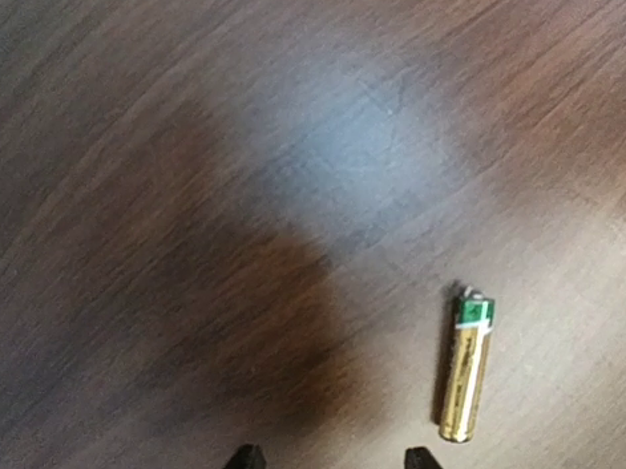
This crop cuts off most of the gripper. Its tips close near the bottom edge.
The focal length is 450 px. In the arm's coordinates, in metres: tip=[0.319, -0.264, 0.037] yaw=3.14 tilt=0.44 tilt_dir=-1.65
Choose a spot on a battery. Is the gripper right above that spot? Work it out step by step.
Battery: at (475, 308)
Going straight down, the gripper lands at: (329, 418)
Gap right in the picture ≈ 0.039 m
Gap up in the picture ≈ 0.033 m
Picture right, in the arm's axes = (cos(yaw), sin(yaw)) = (cos(3.14), sin(3.14)) = (-1.000, 0.002)
Picture up, in the arm's axes = (-sin(yaw), cos(yaw)) = (-0.002, -1.000)
Move = gap right × picture right + gap up × picture up = 0.039 × (-1.000, 0.002) + 0.033 × (-0.002, -1.000) = (-0.039, -0.033) m
Goal = tip + move = (0.319, -0.264) + (-0.039, -0.033) = (0.280, -0.297) m
Distance to move = √((-0.039)² + (-0.033)²) = 0.051 m
Lined up (within 0.02 m)? 0.051 ≥ 0.02, so no
